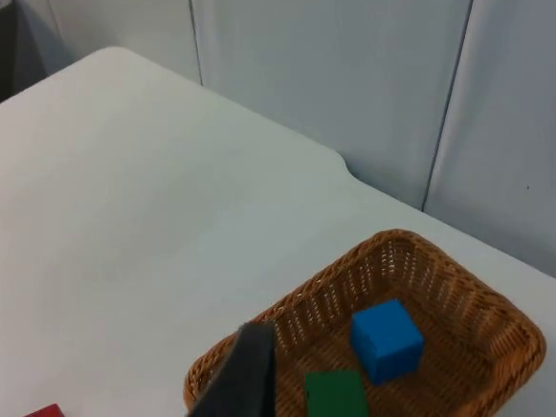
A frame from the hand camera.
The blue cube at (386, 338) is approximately 65mm in width.
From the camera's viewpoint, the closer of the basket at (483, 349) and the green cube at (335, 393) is the green cube.
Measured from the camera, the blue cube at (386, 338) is 537mm away.
